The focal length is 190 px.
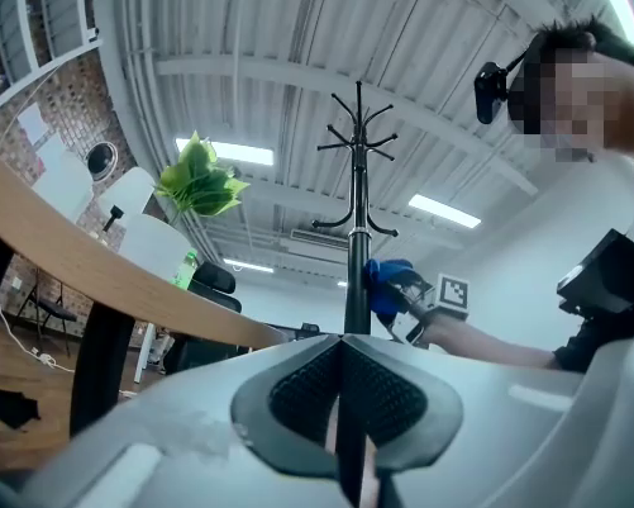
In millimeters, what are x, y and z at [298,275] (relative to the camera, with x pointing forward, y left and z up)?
(5673, 566, -644)

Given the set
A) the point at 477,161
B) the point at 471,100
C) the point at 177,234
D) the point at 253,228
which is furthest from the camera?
the point at 253,228

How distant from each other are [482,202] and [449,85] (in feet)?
6.828

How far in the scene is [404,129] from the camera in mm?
1828

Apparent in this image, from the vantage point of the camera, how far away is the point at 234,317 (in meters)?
0.146

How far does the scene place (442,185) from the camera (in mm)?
2392

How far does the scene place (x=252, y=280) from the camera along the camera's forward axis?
215.48 inches

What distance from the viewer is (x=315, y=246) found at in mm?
3765

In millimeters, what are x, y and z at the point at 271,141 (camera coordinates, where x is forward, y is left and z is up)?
(2263, 631, 1475)

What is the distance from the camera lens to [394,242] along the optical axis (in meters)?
3.862

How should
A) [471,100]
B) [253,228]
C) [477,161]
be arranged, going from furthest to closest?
[253,228] → [477,161] → [471,100]

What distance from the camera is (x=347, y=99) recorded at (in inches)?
64.80

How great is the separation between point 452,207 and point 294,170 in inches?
87.98

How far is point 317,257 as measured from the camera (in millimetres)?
4185

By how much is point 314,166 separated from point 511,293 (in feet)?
11.719

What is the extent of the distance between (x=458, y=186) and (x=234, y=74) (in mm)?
3203

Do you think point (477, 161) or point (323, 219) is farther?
point (323, 219)

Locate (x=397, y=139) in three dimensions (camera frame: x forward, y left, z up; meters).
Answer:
(1.958, -0.969, 1.395)

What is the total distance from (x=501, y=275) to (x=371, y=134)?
2963mm

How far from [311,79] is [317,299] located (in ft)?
16.672

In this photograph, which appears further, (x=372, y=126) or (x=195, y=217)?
(x=195, y=217)

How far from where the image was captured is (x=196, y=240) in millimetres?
4009
